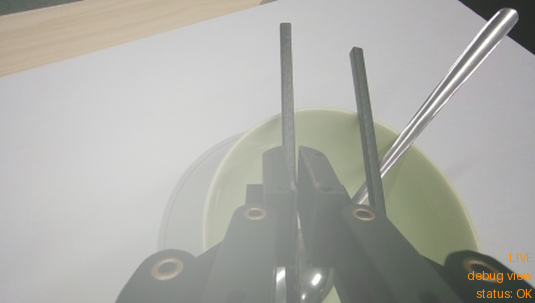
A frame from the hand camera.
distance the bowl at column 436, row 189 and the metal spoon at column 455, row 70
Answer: Around 2.4 inches
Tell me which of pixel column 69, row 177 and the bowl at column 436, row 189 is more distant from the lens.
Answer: Pixel column 69, row 177
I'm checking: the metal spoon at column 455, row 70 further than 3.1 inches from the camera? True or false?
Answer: True
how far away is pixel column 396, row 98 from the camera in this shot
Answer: Around 10.1 inches
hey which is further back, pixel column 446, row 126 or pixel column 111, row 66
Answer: Pixel column 446, row 126
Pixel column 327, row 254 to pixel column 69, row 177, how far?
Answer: Around 6.6 inches
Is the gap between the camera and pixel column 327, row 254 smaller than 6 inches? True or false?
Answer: True
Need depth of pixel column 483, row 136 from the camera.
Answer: Around 10.0 inches
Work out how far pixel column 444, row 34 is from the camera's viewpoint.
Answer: Around 12.8 inches
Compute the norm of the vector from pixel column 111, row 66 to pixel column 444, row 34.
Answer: Around 14.3 inches
